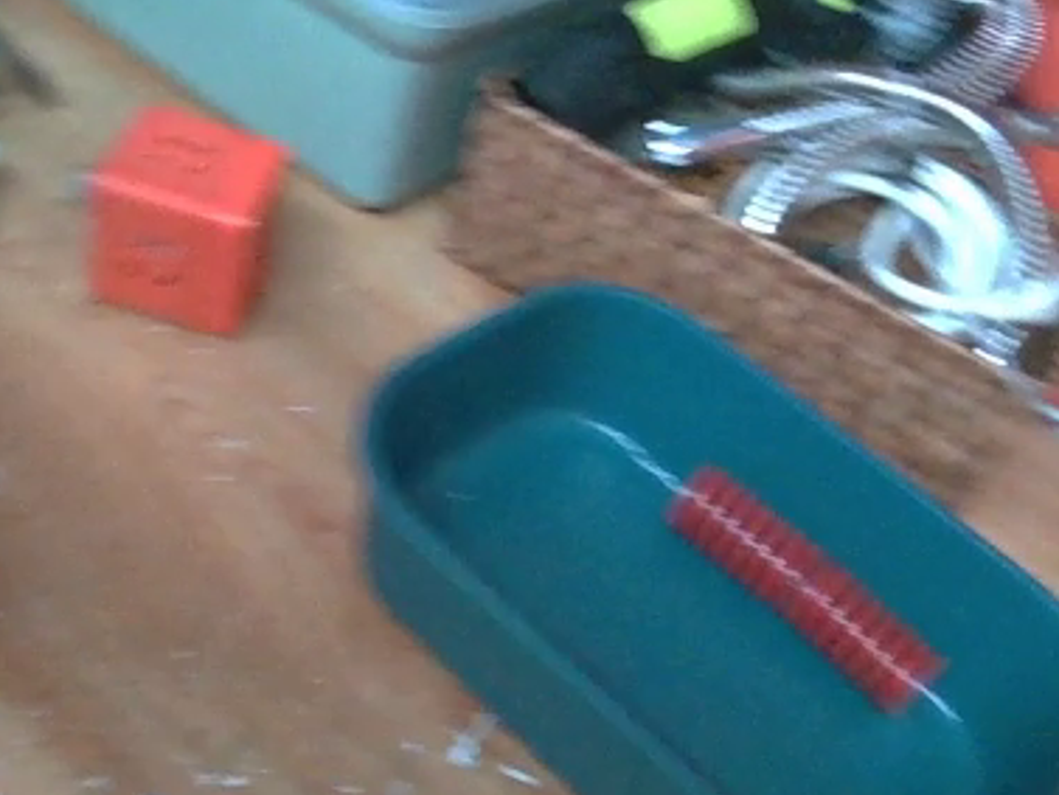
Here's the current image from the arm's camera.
the large red spring tip-to-tip length	10.9 centimetres
width (the large red spring)	2.6 centimetres
depth reading for the large red spring	40.3 centimetres
